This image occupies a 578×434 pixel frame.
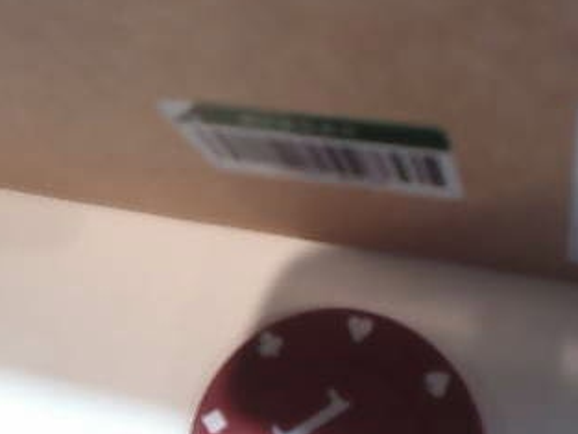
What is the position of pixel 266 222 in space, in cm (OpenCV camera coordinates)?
(-0.3, 0.1, 11.1)

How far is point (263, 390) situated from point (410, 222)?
3.1 cm

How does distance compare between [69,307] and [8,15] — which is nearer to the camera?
[8,15]

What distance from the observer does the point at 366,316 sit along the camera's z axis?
10.8cm

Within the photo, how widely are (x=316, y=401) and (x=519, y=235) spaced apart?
35mm

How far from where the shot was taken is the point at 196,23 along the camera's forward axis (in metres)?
0.06

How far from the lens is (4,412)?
0.393 ft

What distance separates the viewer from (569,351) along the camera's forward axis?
0.330 feet

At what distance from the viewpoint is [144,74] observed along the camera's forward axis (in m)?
0.07

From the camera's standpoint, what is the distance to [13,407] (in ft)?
0.39

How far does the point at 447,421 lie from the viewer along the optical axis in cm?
10.2

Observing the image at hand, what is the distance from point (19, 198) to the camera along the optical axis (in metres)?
0.13

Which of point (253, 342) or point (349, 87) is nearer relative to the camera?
point (349, 87)

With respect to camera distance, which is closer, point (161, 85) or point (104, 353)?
point (161, 85)

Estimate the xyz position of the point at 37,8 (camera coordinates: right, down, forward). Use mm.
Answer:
(-19, -16, 66)
